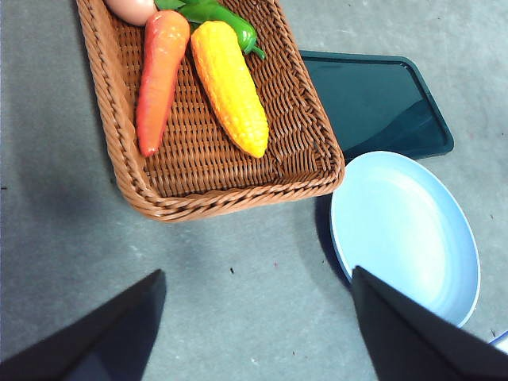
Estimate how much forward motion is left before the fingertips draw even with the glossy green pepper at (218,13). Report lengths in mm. ~302 mm
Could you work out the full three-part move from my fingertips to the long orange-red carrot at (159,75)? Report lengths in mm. left 87 mm, up 56 mm, forward 219 mm
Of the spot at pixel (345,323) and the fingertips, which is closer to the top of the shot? the fingertips
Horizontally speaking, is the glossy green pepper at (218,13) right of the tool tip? no
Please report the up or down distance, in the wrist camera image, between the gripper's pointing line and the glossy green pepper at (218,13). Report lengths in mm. up 111 mm
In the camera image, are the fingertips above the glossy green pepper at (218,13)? no
